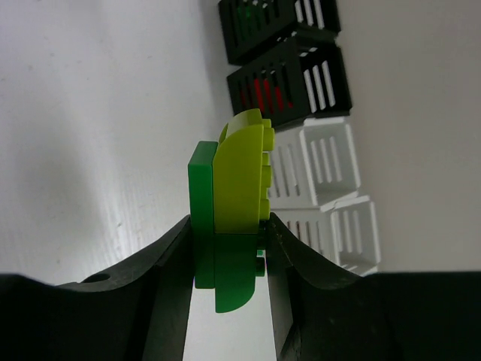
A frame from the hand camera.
Operator: If you stood where the camera is, facing the same way, which way, left or right, would you turn your head to look straight at the white basket at x=326, y=159?
Robot: right
Operator: After exchanging the two side halves of this picture, would the left half contain the white basket at x=326, y=159?
Robot: yes
